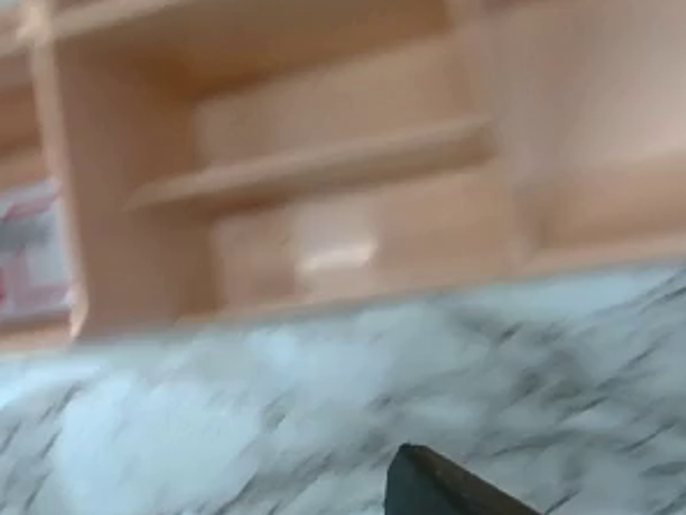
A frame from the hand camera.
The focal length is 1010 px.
Operator: Is the spot at (198, 28) farther from the camera than the spot at (594, 307)? (yes/no)
Robot: No
Operator: Is the spot at (121, 114) farther from the camera than the spot at (263, 314)? (yes/no)
Robot: No
Operator: How far off is the spot at (594, 307) from the spot at (198, 28)?
Robot: Approx. 0.117 metres
Operator: If you stretched a string from the spot at (427, 144) straight to the spot at (263, 314), how long would it be?
Robot: Approx. 0.062 metres
Operator: The spot at (659, 89) is less than 0.2 metres from camera, true? (yes/no)
Robot: No
Operator: Camera distance of the spot at (344, 42)?
Robot: Approx. 0.243 metres
